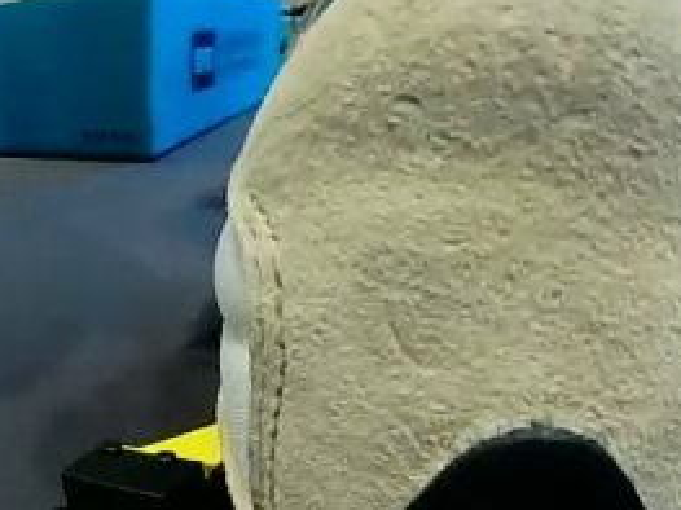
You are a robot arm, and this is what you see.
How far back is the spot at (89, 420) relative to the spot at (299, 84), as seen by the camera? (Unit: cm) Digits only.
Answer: 9.5
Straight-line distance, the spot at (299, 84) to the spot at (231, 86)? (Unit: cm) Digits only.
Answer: 54.3
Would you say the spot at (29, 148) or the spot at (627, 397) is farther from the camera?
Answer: spot at (29, 148)
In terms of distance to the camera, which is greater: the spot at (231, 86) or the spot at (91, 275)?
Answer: spot at (231, 86)
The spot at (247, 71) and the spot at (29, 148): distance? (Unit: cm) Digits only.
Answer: 27.2
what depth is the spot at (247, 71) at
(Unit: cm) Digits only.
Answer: 60.8
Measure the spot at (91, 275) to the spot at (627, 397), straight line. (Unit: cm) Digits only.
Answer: 24.3
